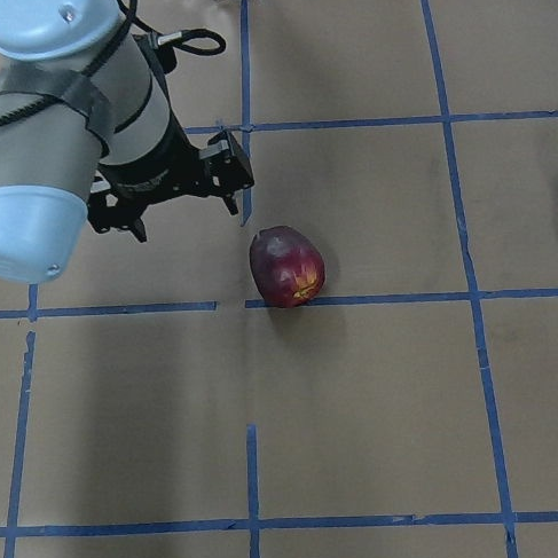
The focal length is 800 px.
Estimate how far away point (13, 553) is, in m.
0.79
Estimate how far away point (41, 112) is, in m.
0.47
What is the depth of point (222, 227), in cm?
92.3
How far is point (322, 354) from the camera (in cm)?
85.8
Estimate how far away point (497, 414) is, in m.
0.82
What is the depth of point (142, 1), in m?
1.05
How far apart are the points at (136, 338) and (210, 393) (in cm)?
10.4
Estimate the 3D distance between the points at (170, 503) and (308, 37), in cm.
62.0
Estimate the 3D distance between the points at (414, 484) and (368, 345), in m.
0.15
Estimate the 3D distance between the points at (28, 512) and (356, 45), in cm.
69.5
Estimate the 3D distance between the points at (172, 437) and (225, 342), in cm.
11.8
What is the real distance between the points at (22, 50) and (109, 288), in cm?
45.0
